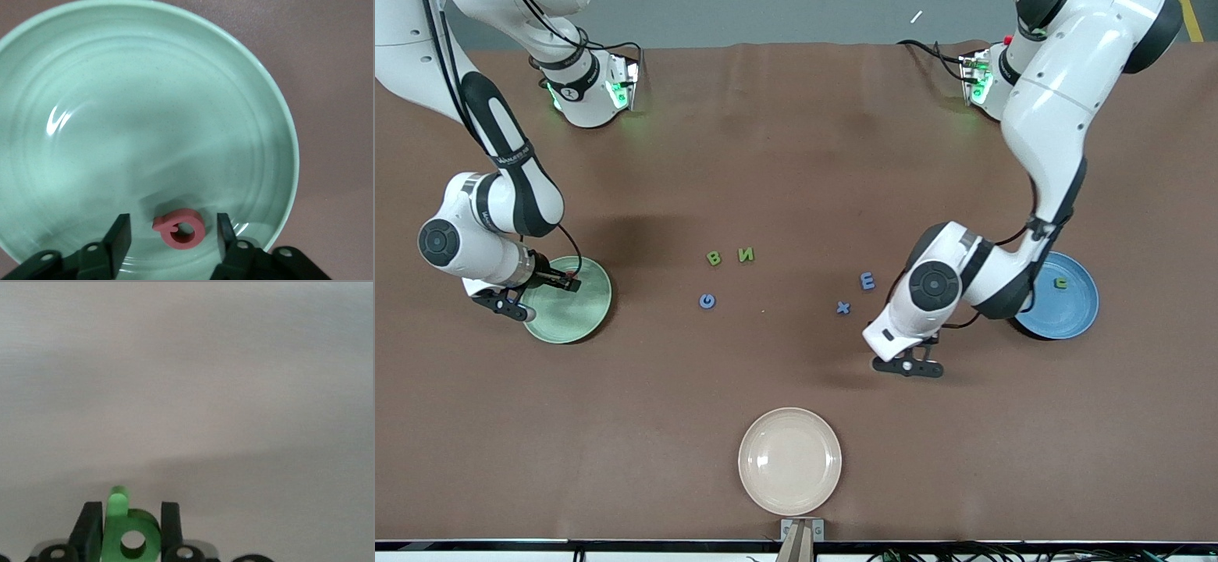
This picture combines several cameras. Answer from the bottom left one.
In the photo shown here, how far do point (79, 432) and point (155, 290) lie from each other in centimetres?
8.0

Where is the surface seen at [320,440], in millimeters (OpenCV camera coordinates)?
(67, 9, 197)

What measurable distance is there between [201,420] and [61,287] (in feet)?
0.309

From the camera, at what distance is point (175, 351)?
7.20 inches

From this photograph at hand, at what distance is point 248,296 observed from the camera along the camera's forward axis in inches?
7.04

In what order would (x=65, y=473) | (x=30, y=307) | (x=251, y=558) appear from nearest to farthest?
(x=251, y=558) → (x=30, y=307) → (x=65, y=473)

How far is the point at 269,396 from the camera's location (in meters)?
0.190

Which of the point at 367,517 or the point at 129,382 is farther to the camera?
the point at 367,517

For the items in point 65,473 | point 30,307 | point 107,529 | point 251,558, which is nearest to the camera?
point 251,558

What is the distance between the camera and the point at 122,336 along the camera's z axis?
7.08 inches

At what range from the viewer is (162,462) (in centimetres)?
19.6

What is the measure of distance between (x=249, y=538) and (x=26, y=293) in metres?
0.168

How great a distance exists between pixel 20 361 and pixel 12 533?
93 mm

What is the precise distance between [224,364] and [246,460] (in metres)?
0.050

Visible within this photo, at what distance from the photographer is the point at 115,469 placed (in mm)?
195

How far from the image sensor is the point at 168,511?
0.155 metres

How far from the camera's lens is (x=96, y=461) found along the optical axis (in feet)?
0.636

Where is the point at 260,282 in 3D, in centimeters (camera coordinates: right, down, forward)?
(3.4, -6.6, 17.7)

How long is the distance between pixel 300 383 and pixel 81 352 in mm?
108

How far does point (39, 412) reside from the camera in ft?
0.612

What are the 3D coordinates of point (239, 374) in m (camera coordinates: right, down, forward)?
(0.025, -0.023, 0.187)

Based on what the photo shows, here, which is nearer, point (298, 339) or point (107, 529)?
point (107, 529)
